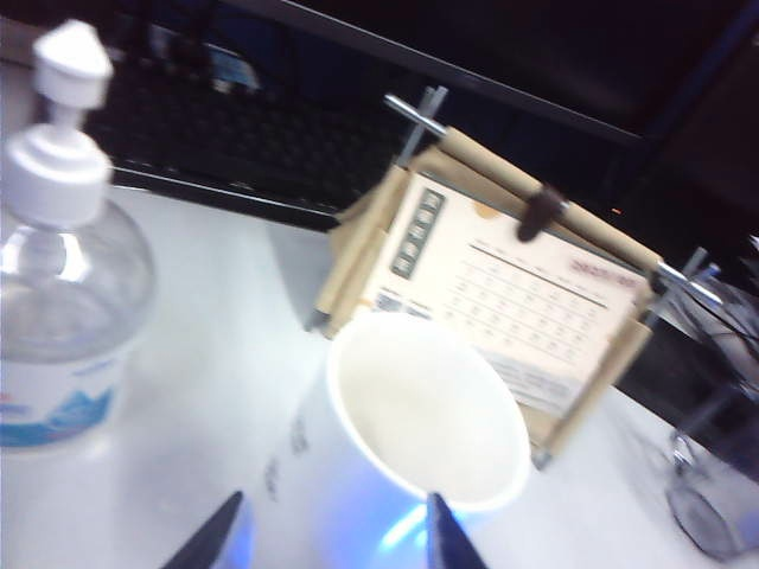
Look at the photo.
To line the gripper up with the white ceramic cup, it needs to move 1.6cm to the right.
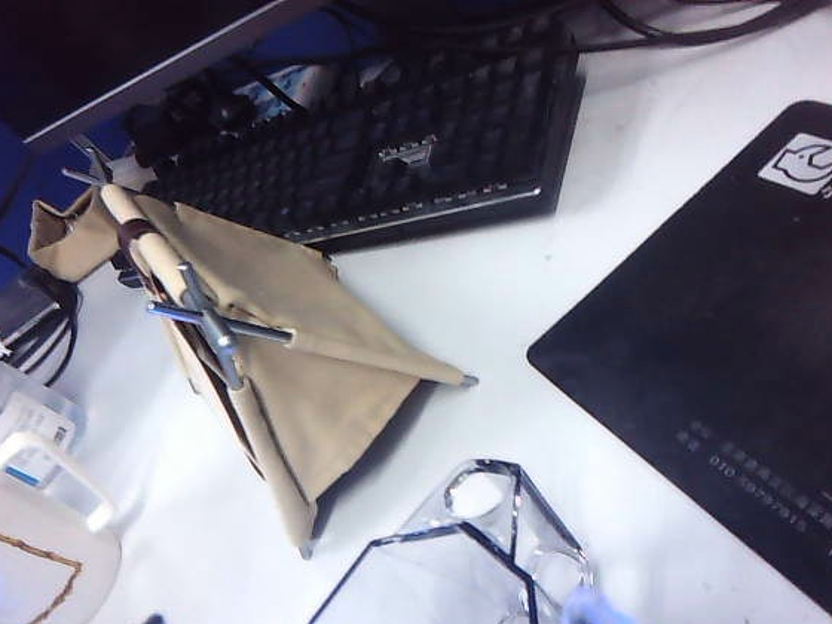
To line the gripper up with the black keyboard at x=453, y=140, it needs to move 1.6cm to the right.
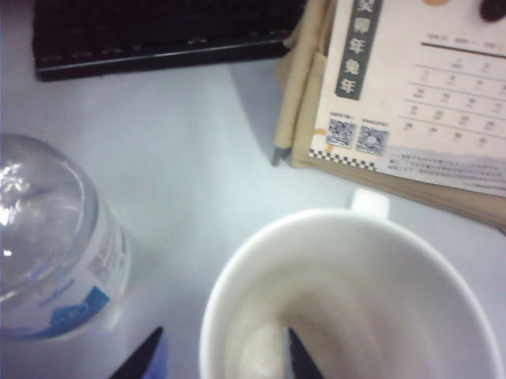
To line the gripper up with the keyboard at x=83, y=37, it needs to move 13.9cm to the left.
